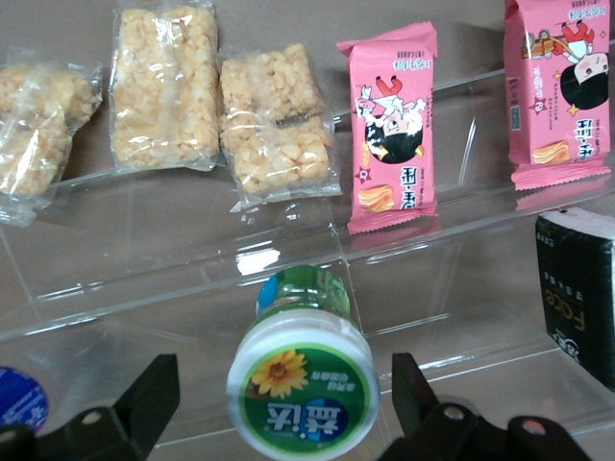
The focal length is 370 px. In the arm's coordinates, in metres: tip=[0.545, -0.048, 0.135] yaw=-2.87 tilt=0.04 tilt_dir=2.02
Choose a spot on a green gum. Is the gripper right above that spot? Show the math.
Green gum: pixel (303, 378)
Going straight down, the gripper lands at: (288, 358)
Error right in the picture: about 0.007 m
Error up in the picture: about 0.006 m, after correcting for the viewing angle (in raw pixels, the point is below the landing spot)
Picture right, in the arm's axes = (cos(yaw), sin(yaw)) = (cos(-2.87), sin(-2.87)) = (-0.963, -0.268)
Picture up, in the arm's axes = (-sin(yaw), cos(yaw)) = (0.268, -0.963)
Move = error right * picture right + error up * picture up = 0.007 * (-0.963, -0.268) + 0.006 * (0.268, -0.963) = (-0.005, -0.008) m
New position = tip + move = (0.545, -0.048) + (-0.005, -0.008) = (0.540, -0.056) m
Distance to move = sqrt((-0.005)^2 + (-0.008)^2) = 0.009 m
Lined up (within 0.02 m)? 0.009 < 0.02, so yes
